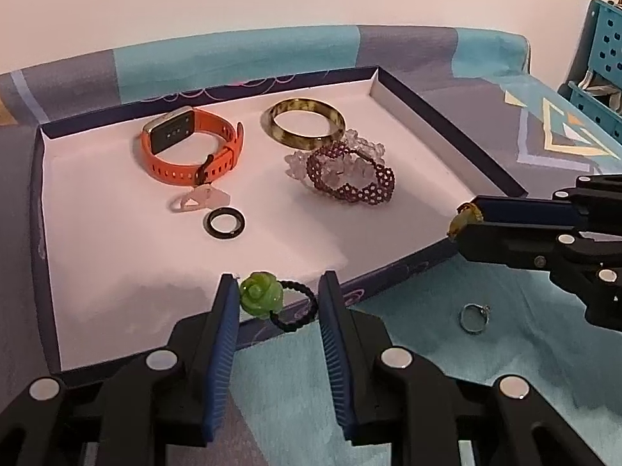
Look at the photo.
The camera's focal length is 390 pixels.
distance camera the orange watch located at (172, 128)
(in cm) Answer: 27.1 cm
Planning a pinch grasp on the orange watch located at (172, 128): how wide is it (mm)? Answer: 68 mm
